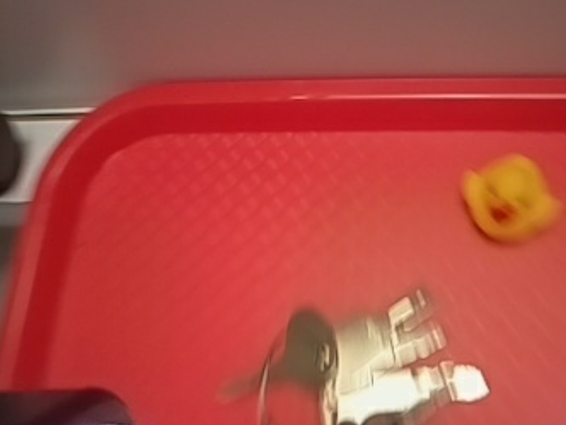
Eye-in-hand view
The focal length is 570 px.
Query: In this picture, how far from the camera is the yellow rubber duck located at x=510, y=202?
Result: 21.0 centimeters.
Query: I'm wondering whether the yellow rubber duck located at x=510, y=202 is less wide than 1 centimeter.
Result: No.
